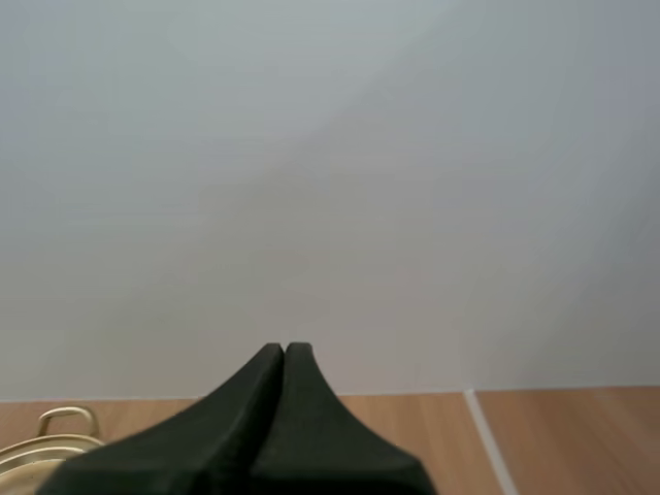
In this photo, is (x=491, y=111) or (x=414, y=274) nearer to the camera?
(x=491, y=111)

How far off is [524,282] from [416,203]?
0.150m

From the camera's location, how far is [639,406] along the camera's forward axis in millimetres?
444

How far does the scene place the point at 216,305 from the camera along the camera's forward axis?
17.11 inches

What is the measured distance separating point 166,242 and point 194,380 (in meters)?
0.183

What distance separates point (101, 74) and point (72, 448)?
31.9 centimetres

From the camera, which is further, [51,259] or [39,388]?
[39,388]

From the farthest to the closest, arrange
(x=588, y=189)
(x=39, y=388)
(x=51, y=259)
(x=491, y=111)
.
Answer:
(x=39, y=388), (x=51, y=259), (x=588, y=189), (x=491, y=111)

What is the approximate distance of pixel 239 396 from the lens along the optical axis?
79 mm

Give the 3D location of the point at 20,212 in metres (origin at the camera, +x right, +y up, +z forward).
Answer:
(-0.306, 0.038, 0.388)

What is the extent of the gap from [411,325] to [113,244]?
325 mm

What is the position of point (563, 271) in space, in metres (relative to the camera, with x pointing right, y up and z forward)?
(0.241, -0.021, 0.414)

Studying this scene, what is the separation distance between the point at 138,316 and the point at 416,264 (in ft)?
1.012

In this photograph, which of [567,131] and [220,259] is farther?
[220,259]

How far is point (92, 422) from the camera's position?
0.361 meters

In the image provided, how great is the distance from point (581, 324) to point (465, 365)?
135 millimetres

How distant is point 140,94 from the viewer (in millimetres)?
339

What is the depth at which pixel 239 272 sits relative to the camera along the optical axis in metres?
0.416

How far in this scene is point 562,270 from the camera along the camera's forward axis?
413 millimetres

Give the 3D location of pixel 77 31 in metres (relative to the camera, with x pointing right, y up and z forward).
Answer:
(-0.205, 0.177, 0.318)

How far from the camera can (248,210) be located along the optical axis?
386 millimetres

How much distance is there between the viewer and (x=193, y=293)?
428mm

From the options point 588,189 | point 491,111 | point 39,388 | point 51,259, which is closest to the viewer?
point 491,111
